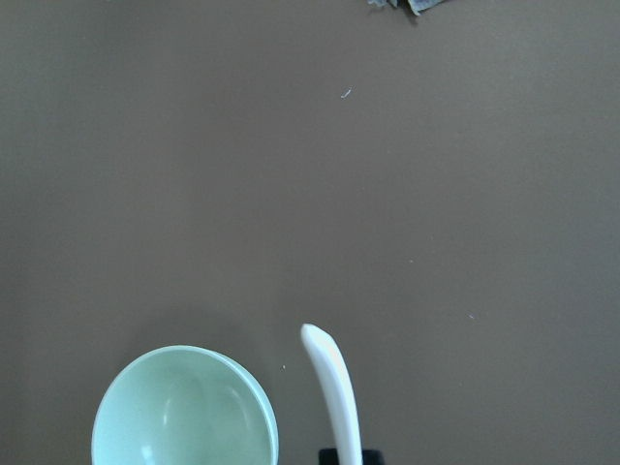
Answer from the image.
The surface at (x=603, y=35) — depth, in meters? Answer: 0.324 meters, roughly.
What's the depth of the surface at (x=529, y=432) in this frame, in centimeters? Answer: Somewhere near 29.8 centimeters.
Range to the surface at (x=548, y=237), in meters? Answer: Depth: 0.313 meters.
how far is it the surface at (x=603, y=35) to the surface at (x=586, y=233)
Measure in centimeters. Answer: I'd say 14.7 centimeters.
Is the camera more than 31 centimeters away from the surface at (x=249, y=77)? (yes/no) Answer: yes
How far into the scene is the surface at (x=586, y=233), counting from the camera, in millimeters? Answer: Maybe 308 millimeters.
